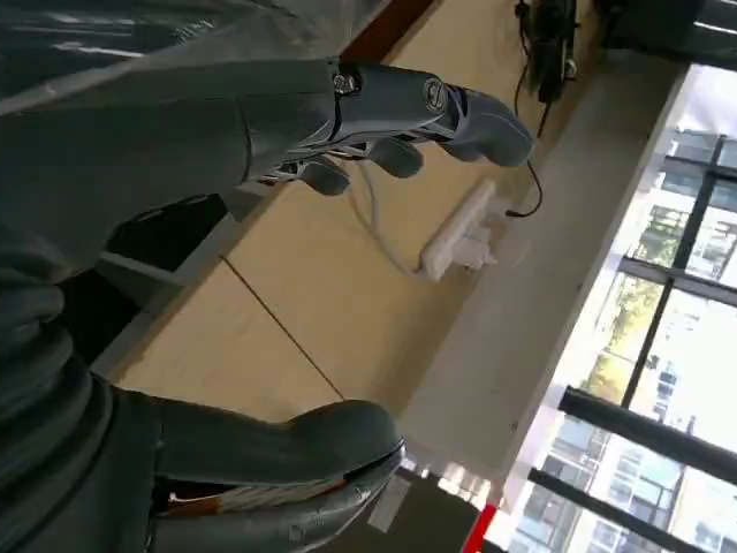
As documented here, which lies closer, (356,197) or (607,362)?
(356,197)

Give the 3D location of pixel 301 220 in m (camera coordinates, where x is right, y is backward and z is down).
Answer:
(-0.065, -0.489, -0.054)

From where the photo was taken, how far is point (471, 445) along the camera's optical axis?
666 millimetres

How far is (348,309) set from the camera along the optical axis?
0.583 m

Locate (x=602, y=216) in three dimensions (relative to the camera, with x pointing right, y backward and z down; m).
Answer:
(0.370, -0.751, -0.096)

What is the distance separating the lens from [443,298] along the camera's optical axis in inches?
29.13

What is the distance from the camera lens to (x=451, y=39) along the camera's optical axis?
1.847 ft

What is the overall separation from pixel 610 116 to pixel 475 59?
369 mm

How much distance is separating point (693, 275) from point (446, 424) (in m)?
1.699

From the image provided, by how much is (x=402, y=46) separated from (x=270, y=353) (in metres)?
0.343

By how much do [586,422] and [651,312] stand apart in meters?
0.529

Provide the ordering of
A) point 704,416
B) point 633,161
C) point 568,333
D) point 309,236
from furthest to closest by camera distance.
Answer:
point 704,416 → point 633,161 → point 568,333 → point 309,236

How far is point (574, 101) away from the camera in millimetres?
846

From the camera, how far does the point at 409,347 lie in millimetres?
707

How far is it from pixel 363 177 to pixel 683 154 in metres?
1.963

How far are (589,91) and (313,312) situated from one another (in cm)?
68.2

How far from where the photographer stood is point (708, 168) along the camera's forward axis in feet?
6.229

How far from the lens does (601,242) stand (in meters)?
0.730

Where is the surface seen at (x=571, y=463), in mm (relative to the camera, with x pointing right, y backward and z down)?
(806, -1885, 743)

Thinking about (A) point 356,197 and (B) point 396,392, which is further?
(B) point 396,392

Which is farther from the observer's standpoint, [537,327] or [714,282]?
[714,282]

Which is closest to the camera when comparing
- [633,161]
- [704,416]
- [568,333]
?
[568,333]

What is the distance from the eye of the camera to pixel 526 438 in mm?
592
